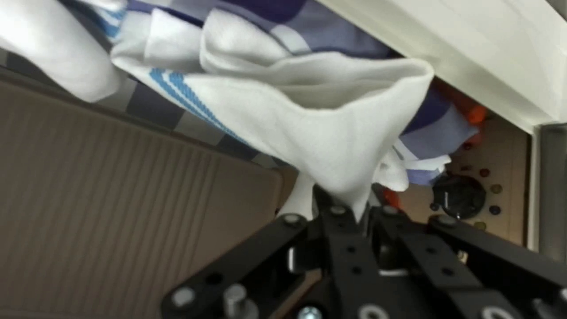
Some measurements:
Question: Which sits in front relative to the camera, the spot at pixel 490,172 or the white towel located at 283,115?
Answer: The white towel located at 283,115

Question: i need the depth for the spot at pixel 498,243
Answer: 0.111 metres

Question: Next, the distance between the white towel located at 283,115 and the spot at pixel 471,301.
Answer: 0.086 metres

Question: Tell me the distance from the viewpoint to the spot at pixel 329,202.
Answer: 0.143 metres

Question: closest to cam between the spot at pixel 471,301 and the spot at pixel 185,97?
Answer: The spot at pixel 471,301

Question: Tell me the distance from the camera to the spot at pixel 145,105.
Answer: 0.288 metres

